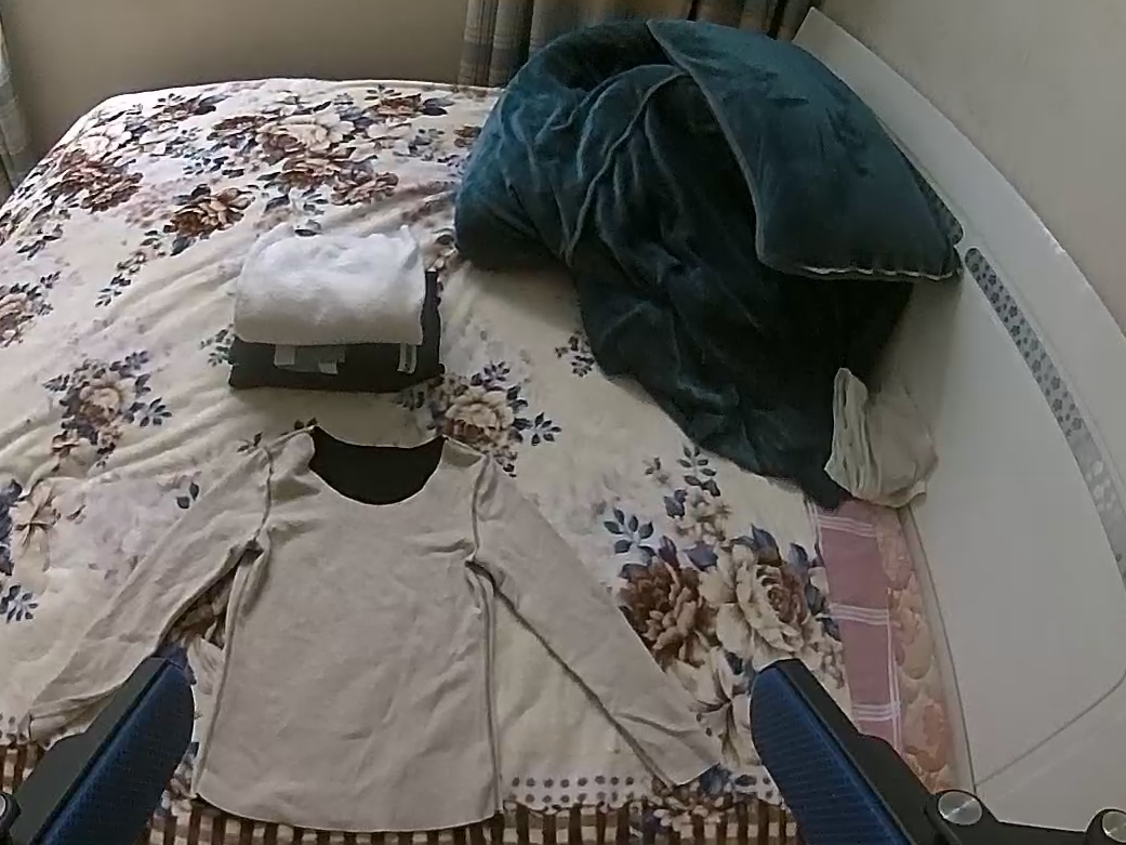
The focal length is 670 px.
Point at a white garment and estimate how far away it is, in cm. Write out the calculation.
Location: (305, 291)
Endpoints: (236, 284), (424, 288)
Size in pixels = √((424 - 236)² + (288 - 284)²) = 188 px
Real size ≈ 28.4 cm
Depth = focal length × real size / size in pixels = 670 × 28.4 / 188 = 101.2 cm
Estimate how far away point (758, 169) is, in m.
0.88
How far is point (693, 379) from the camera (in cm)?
101.9
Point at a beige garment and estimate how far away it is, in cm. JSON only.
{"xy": [354, 701], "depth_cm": 74.1}
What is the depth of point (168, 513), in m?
0.86
